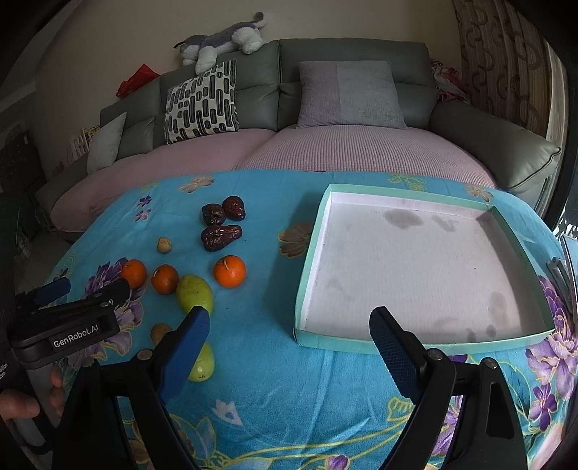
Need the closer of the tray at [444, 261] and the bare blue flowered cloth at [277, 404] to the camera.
the bare blue flowered cloth

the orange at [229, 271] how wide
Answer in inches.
1.4 inches

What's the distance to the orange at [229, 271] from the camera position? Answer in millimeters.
219 millimeters

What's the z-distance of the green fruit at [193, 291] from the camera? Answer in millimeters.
196 millimeters

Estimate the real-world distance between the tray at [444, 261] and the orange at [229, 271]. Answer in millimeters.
243 millimeters

